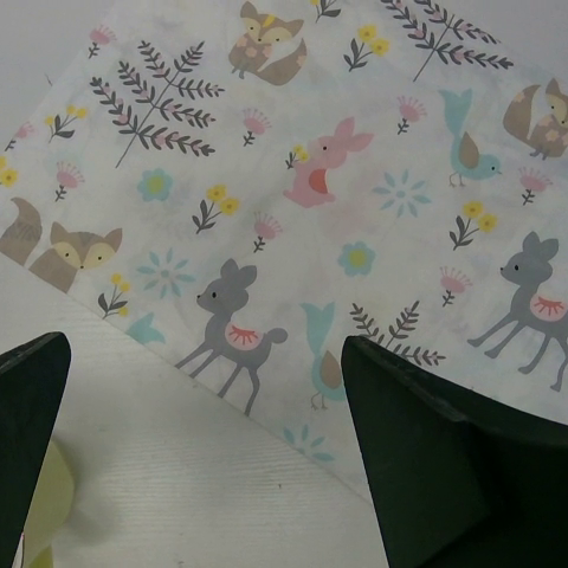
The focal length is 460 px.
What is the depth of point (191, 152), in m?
0.349
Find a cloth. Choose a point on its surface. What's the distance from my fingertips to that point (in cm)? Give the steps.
Where the fingertips would meet: pixel (205, 343), depth ≈ 14.9 cm
Cloth: pixel (259, 182), depth ≈ 34.5 cm
Forward = object depth - fingertip depth = 34.5 - 14.9 = 19.6 cm
Right of the fingertips ≈ 3.3 cm
Down from the fingertips ≈ -9.8 cm
Distance = sqrt(forward^2 + right^2 + down^2) = sqrt(19.6^2 + 3.3^2 + (-9.8)^2) = 22.2 cm
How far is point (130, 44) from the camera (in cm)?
35.8
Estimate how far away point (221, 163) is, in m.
0.347
